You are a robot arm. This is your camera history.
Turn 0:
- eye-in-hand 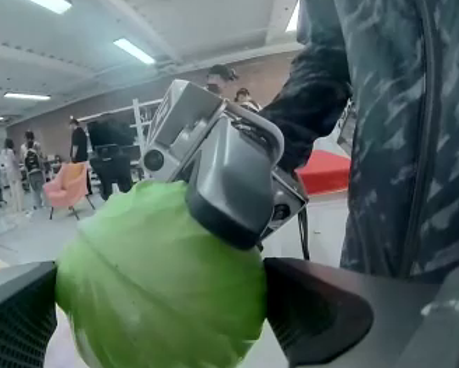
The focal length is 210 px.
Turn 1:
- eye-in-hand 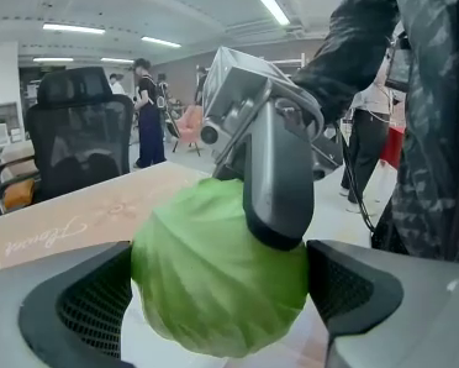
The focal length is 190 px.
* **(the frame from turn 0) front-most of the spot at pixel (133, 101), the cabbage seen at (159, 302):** The cabbage seen at (159, 302)
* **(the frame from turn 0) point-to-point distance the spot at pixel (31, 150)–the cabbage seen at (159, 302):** 4.4 m
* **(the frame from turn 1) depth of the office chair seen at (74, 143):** 0.7 m
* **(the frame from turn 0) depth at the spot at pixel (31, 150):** 2.7 m
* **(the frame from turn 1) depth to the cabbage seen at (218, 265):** 0.1 m
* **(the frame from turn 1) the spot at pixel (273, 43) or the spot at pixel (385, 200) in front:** The spot at pixel (385, 200)
